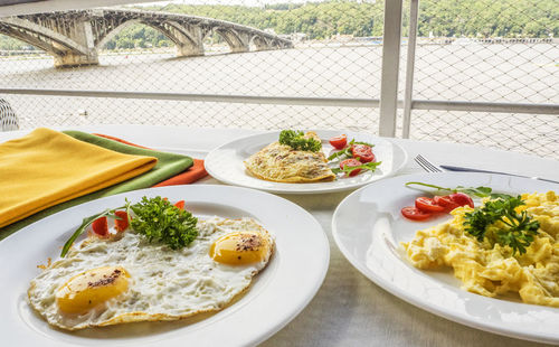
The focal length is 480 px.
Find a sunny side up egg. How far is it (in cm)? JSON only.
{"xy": [151, 275], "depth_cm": 38.4}
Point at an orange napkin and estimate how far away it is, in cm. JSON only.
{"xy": [174, 179], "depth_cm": 56.7}
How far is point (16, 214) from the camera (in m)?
0.472
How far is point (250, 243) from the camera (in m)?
0.405
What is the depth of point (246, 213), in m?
0.474
